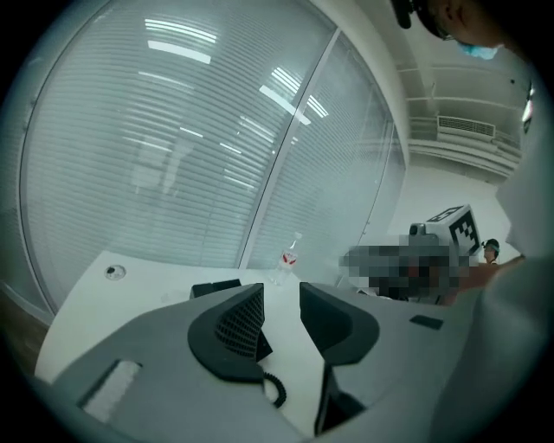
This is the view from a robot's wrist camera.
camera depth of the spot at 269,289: 45.5 centimeters.
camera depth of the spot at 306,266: 79.8 centimeters.
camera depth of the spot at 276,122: 42.5 centimeters.
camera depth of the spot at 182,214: 36.9 centimeters.
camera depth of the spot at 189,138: 30.6 centimeters.
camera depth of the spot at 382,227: 143.9 centimeters.
